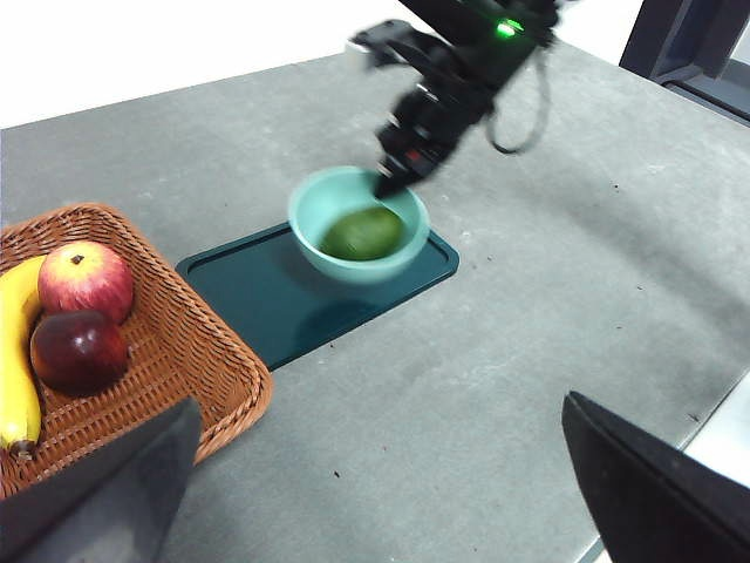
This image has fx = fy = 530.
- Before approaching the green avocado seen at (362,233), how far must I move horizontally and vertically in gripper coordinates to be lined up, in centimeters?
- 2.1 cm left, 6.3 cm down
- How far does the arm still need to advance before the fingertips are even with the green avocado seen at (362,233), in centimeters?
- 38.4 cm
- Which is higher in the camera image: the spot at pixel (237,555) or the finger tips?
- the finger tips
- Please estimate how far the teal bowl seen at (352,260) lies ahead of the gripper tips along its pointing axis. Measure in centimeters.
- 36.7 cm
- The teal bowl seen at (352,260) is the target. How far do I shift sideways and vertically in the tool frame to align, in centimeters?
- 3.1 cm left, 8.4 cm down
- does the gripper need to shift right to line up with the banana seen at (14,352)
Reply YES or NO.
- NO
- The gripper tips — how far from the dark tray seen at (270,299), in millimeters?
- 406 mm
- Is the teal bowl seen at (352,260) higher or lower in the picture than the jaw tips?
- higher
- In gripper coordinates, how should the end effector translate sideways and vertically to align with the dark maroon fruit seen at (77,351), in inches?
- 8.7 in left, 4.3 in down
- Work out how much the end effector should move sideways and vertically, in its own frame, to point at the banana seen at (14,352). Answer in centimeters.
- 27.5 cm left, 11.7 cm down
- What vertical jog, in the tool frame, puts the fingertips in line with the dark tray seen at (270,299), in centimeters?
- 12.5 cm down
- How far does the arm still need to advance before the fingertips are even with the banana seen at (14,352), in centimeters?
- 24.8 cm
